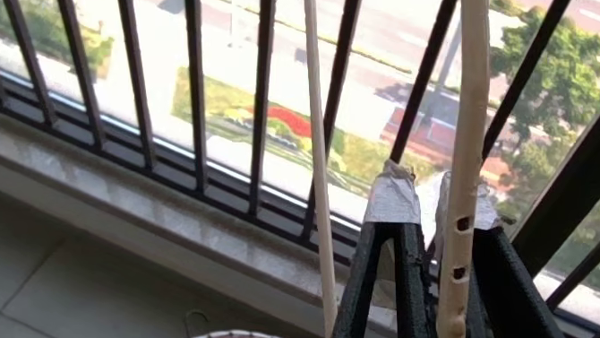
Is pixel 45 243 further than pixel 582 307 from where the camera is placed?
Yes

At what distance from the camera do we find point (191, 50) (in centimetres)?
103.3

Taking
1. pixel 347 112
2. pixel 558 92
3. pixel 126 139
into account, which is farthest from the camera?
pixel 126 139

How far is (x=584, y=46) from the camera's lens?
71.9cm

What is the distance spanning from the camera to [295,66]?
0.99 meters

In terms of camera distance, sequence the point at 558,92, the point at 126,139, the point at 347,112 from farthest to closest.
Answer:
1. the point at 126,139
2. the point at 347,112
3. the point at 558,92

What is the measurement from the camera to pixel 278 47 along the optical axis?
0.96 m

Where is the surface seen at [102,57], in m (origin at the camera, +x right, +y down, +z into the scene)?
(-0.376, -0.212, 1.211)

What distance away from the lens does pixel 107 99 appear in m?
1.32

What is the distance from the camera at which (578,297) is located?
107.7cm

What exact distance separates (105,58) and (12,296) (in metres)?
0.66

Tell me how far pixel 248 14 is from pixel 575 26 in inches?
19.25

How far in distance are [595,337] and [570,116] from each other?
530mm

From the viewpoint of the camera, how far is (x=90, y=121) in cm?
130.3

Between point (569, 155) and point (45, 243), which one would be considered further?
point (45, 243)

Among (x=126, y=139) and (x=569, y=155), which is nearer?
(x=569, y=155)

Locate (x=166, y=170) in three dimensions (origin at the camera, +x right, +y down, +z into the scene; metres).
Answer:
(-0.286, 0.007, 1.333)

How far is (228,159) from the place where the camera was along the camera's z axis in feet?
4.17

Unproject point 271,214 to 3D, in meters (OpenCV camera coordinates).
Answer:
(-0.055, 0.101, 1.277)

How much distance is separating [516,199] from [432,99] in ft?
0.85

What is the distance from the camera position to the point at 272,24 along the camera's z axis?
0.92 meters

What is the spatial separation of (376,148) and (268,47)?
0.25 meters

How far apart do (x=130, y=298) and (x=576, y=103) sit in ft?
3.72
